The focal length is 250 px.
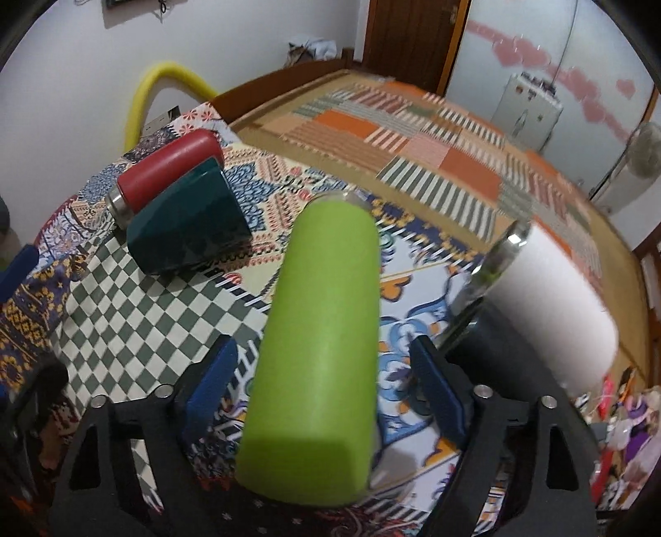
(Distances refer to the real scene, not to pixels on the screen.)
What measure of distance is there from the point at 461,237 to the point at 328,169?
0.322 m

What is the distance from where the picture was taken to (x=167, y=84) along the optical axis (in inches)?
30.27

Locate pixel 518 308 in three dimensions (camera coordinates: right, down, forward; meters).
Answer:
(0.118, 0.020, 0.120)

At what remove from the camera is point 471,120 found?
2.576 ft

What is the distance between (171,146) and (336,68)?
109.5 cm

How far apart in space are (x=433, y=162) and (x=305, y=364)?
0.657m

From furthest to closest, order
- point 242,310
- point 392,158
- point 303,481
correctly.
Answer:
point 392,158 → point 242,310 → point 303,481

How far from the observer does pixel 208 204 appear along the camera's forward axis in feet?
0.475

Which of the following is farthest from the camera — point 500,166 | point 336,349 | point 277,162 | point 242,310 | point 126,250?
point 500,166

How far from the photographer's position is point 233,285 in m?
0.186

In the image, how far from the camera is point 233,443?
12.7 centimetres

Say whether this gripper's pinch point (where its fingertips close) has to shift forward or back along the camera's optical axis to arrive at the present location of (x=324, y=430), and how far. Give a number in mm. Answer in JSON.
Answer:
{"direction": "back", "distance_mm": 46}

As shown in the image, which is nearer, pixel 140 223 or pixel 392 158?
pixel 140 223

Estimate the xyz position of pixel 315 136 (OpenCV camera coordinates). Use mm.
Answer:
(-20, -366, 608)

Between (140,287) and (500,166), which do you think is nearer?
(140,287)

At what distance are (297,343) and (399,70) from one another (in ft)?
8.996

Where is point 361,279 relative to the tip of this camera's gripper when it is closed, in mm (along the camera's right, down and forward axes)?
(18, -34, -1)

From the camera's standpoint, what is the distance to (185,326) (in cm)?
16.6

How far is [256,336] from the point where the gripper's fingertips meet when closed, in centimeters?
6.0

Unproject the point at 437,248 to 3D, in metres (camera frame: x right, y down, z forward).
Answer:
(0.103, -0.024, 0.214)

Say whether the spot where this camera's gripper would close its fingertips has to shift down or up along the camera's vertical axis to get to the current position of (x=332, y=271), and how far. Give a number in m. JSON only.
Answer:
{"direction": "up", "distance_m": 0.038}

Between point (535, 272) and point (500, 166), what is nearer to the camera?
point (535, 272)

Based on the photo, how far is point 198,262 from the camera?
194 mm

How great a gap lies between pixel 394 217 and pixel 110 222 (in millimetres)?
307

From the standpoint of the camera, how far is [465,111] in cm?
83.2

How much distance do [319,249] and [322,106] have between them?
78.7 cm

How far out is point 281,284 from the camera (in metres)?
0.131
